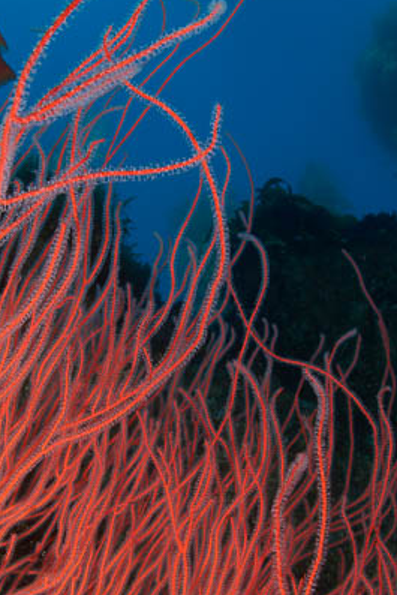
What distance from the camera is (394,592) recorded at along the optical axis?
6.87ft

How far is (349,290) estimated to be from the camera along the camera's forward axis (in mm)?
4434

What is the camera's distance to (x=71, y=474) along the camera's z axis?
2.07m

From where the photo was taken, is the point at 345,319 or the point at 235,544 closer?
the point at 235,544

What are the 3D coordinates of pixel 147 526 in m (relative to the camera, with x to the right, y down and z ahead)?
(-0.21, 0.91, 2.37)

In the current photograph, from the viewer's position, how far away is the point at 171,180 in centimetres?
7817

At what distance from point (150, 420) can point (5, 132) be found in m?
1.53

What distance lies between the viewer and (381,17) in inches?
672

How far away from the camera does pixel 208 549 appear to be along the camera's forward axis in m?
2.18

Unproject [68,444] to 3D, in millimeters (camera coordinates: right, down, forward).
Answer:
(-456, 509, 2041)

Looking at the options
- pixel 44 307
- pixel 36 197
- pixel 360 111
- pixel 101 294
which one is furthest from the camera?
pixel 360 111

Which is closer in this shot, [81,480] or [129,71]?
[129,71]

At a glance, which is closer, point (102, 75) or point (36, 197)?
point (102, 75)

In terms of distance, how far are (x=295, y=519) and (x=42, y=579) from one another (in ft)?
5.60

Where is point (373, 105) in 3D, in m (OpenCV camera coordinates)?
(4.71, -5.21, 16.27)

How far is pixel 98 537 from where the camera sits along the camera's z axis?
9.01 feet

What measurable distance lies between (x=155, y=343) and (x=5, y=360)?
6.97 ft

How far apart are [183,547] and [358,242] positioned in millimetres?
3509

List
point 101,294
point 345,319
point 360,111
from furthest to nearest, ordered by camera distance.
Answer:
point 360,111
point 345,319
point 101,294

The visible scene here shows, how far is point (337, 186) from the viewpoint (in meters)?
29.1

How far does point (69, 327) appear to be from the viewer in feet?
6.74

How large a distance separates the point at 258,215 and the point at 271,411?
3567 millimetres

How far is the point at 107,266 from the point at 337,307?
1.89 m
